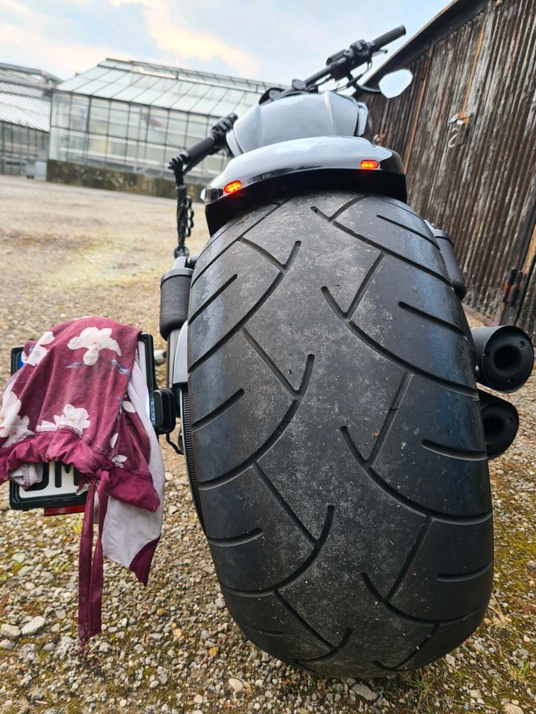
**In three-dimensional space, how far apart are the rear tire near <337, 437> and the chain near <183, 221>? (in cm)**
Estimated: 171.0 cm.

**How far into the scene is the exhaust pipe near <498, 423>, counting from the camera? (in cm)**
Looks like 85.4 cm.

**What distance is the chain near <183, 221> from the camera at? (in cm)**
222.2 cm.

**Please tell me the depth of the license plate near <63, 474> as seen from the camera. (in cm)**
81.5 cm.

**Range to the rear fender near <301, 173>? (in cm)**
Looks like 83.1 cm.

